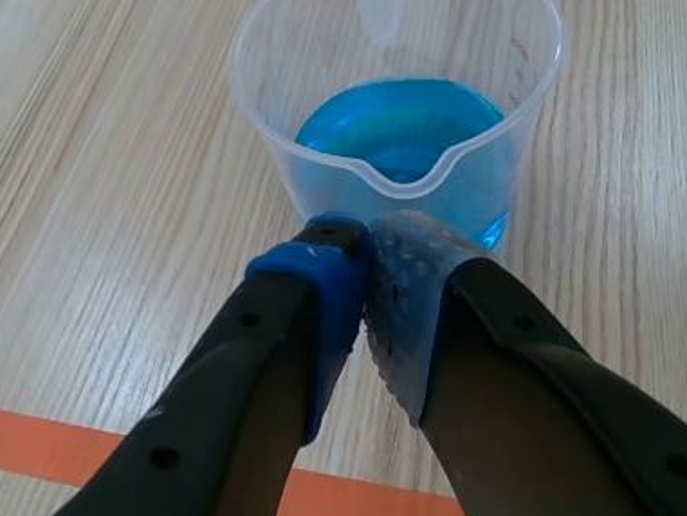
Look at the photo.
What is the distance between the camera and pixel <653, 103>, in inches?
The depth is 11.4 inches.
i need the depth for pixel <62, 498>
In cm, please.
Pixel <62, 498> sits about 22.9 centimetres away.
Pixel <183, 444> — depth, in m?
Looks like 0.068 metres.
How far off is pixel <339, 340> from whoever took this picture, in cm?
11.5 centimetres or so.
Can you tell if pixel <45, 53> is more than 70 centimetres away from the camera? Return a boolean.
False
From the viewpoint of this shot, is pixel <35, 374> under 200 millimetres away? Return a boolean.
False
